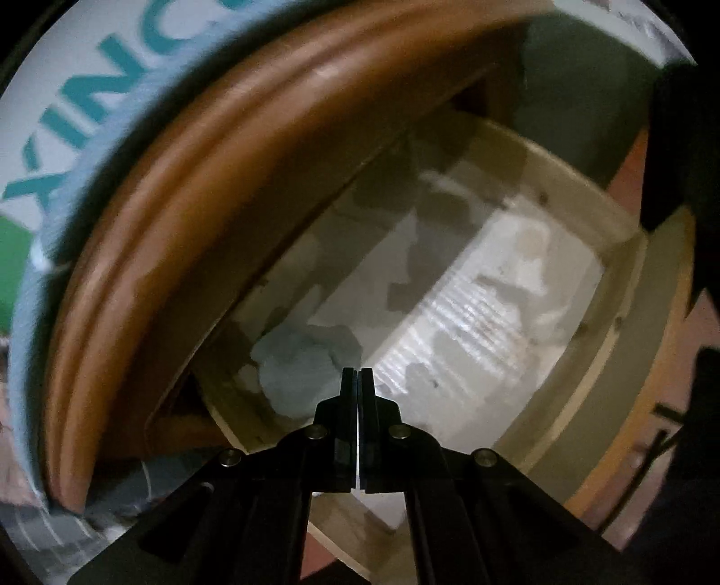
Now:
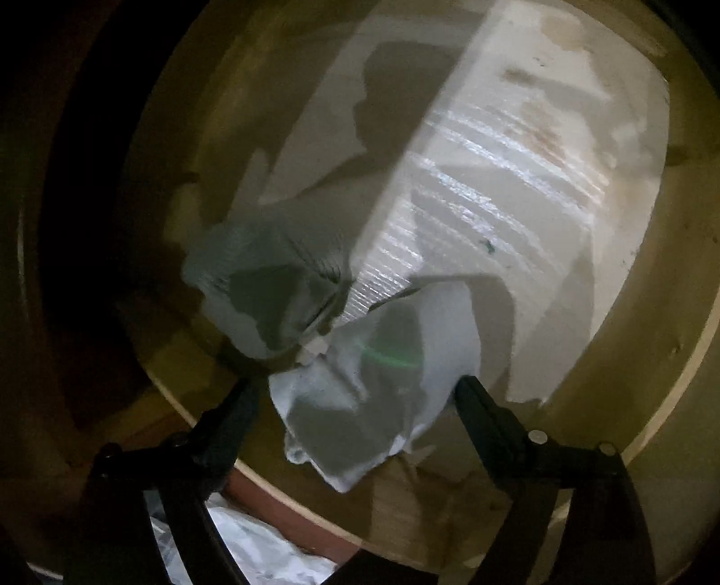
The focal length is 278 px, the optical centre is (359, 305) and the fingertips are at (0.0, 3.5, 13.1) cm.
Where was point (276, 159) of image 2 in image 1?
[330, 299]
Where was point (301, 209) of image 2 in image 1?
[338, 336]
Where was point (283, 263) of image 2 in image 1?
[323, 365]
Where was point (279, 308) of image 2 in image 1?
[310, 389]
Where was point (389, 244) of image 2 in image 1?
[379, 371]
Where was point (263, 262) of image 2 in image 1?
[310, 360]
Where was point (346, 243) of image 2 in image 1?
[359, 364]
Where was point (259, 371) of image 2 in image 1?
[281, 424]
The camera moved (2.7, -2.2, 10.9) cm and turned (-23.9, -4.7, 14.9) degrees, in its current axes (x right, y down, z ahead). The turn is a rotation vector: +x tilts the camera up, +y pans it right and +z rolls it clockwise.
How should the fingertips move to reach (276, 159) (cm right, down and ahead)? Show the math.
In image 1: (330, 299)
Lens distortion: too large to triangulate
Depth ≈ 15.6 cm
Right of the camera ≈ -5.3 cm
Down from the camera ≈ -9.5 cm
From the fingertips = (right, down, depth) - fingertips = (-5.3, -9.5, 15.6) - (0.0, 3.5, 13.1) = (-5.3, -13.0, 2.5) cm
Between the fingers? no
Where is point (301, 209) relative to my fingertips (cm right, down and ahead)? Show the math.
In image 1: (338, 336)
Lens distortion: small
Corrected for the turn = (338, 336) rotated by (23.9, 4.7, -14.9) degrees = (354, 220)
Parallax in x = 354 - 301 = 53 px
Pixels from centre = 354 - 359 = -5 px
Depth = (focal length × move right - pixels from centre × move ahead) / parallax = (278 × 2.7 - (-5) × 10.9) / 53 = (750.6 - (-54.5)) / 53 = 805.1 / 53 = 15.2 cm
Right of the camera ≈ -3.4 cm
Down from the camera ≈ -5.6 cm
From the fingertips = (right, down, depth) - fingertips = (-3.4, -5.6, 15.2) - (0.0, 3.5, 13.1) = (-3.4, -9.1, 2.1) cm
Between the fingers? no
